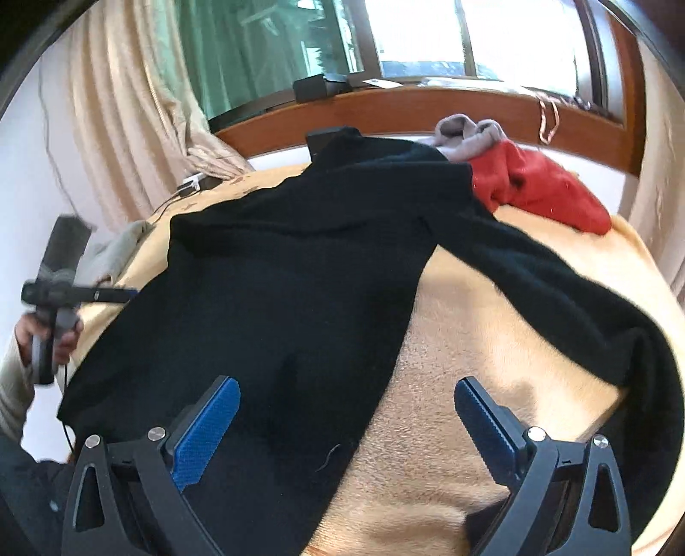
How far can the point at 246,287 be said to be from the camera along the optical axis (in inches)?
9.09

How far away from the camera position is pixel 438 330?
6.76 inches

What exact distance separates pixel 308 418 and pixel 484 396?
0.095 meters

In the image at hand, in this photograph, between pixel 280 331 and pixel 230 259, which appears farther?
pixel 230 259

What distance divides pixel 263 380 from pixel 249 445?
45 mm

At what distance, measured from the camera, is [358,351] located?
0.165 meters

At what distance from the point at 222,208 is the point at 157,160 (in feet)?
2.123

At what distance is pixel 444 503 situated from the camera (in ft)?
0.308

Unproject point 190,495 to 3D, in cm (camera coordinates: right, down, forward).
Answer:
(-9.2, 11.5, 10.1)

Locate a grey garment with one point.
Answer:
(466, 137)

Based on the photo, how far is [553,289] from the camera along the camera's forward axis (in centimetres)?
15.0

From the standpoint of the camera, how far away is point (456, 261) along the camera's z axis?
0.220 meters

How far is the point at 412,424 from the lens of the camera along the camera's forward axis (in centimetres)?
12.9

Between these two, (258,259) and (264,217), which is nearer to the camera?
(258,259)

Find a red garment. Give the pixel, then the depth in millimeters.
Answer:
(539,193), 247 millimeters

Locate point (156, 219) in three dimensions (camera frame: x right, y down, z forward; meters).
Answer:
(-0.562, -0.236, 0.605)

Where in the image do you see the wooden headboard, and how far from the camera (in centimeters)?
[428,111], 43.9 centimeters

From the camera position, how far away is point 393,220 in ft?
0.818

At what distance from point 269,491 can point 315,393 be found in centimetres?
6.5

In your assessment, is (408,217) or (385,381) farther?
(408,217)
